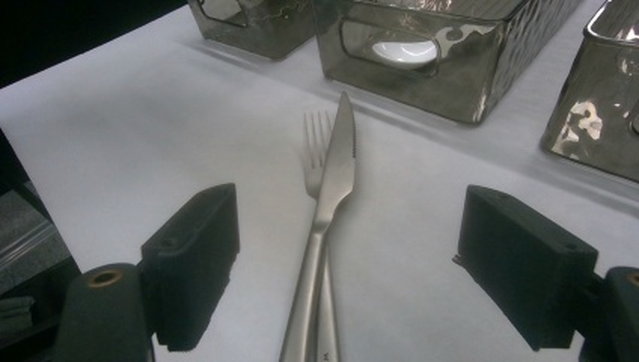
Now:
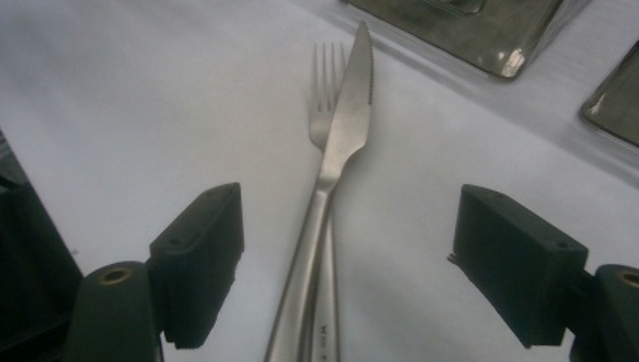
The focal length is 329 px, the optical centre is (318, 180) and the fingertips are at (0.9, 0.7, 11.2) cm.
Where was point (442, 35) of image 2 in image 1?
[413, 95]
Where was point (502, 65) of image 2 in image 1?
[469, 113]
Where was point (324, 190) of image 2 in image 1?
[319, 231]
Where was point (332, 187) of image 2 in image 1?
[326, 229]
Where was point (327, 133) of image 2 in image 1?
[320, 185]
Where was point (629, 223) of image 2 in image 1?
[600, 236]
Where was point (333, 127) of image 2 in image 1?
[325, 179]
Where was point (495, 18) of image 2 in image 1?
[450, 77]
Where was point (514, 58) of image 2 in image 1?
[475, 106]
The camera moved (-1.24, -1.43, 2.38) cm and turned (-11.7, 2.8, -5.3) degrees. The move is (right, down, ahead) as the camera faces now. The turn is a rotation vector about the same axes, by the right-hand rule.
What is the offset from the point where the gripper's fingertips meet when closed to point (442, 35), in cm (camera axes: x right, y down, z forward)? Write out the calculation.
In image 1: (413, 95)
Lens distortion: small
Without the rotation = (413, 95) rotated by (11.7, -2.8, 5.3) degrees = (413, 29)
Shift in x = 413 - 442 = -29 px
Pixels from centre = 413 - 318 = 95 px
Depth = (focal length * move right - pixels from centre * move ahead) / shift = (329 * (-1.24) - 95 * 2.38) / (-29) = (-407.96 - 226.1) / (-29) = -634.06 / (-29) = 21.9 cm
Right of the camera: about 8.3 cm
Down from the camera: about -9.8 cm
Offset = (right, down, depth) - fingertips = (8.3, -9.8, 21.9) - (0.9, 0.7, 11.2) = (7.4, -10.5, 10.7) cm
Between the fingers? no
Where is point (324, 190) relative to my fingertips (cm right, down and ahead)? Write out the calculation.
In image 1: (319, 231)
Lens distortion: small
Without the rotation = (319, 231) rotated by (11.7, -2.8, 5.3) degrees = (301, 163)
Shift in y = 163 - 190 = -27 px
Pixels from centre = 163 - 180 = -17 px
Depth = (focal length * move down - pixels from centre * move ahead) / shift = (329 * (-1.43) - (-17) * 2.38) / (-27) = (-470.47 - (-40.46)) / (-27) = -430.01 / (-27) = 15.9 cm
Right of the camera = (x - centre x) * depth / focal length = (324 - 318) * 15.9 / 329 = 0.3 cm
Down from the camera = (y - centre y) * depth / focal length = (190 - 180) * 15.9 / 329 = 0.5 cm
Offset = (right, down, depth) - fingertips = (0.3, 0.5, 15.9) - (0.9, 0.7, 11.2) = (-0.6, -0.2, 4.7) cm
Between the fingers? no
